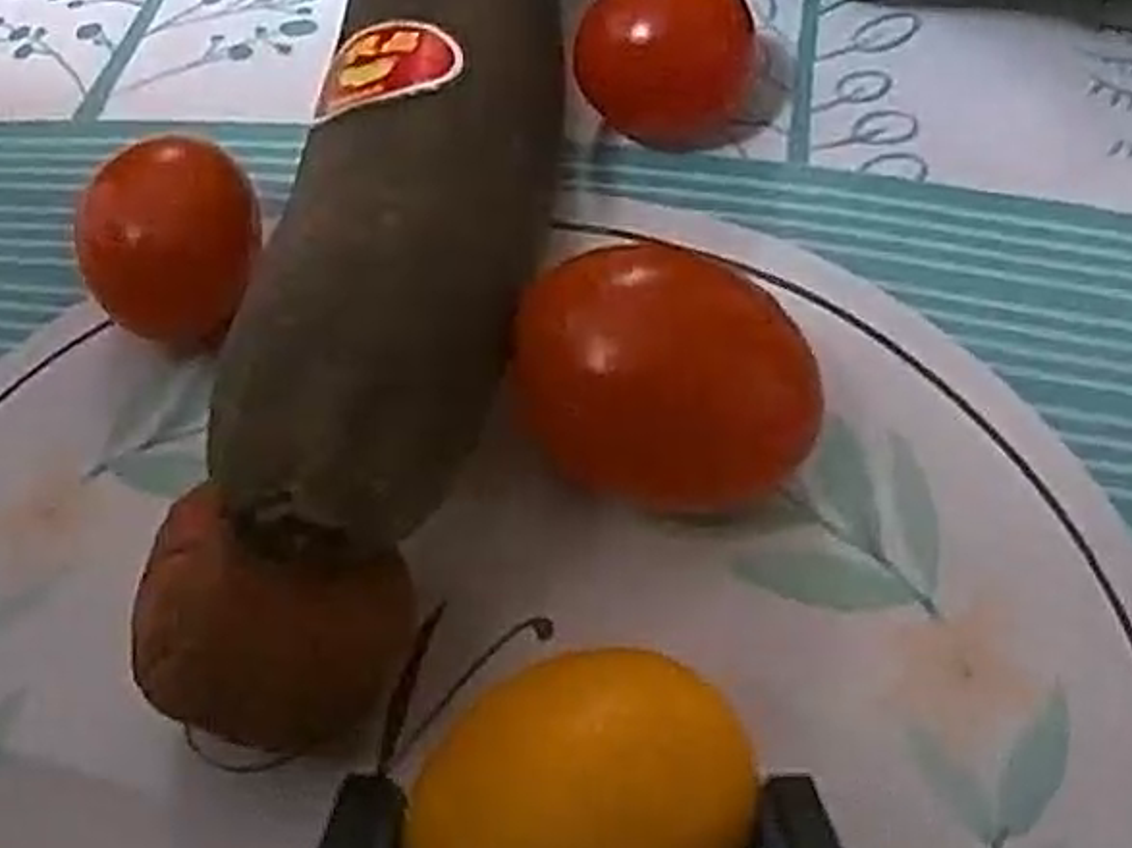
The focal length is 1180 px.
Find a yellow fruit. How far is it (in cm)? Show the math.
Position in the image: (583, 810)
Edges: (407, 814), (753, 814)
Apparent span = 753 - 407 = 346 px
True span ~ 3.3 cm
Depth = focal length * true span / apparent span = 1180 * 3.3 / 346 = 11.3 cm
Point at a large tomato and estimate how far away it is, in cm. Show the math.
Position in the image: (664, 376)
Edges: (516, 349), (824, 411)
Apparent span = sqrt((824 - 516)**2 + (411 - 349)**2) = 314 px
True span ~ 3.5 cm
Depth = focal length * true span / apparent span = 1180 * 3.5 / 314 = 13.2 cm
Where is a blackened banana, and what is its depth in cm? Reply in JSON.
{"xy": [409, 218], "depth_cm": 12.6}
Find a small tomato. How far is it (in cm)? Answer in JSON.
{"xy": [168, 238], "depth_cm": 15.1}
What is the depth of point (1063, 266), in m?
0.161
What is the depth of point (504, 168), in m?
0.142
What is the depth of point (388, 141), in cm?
13.5
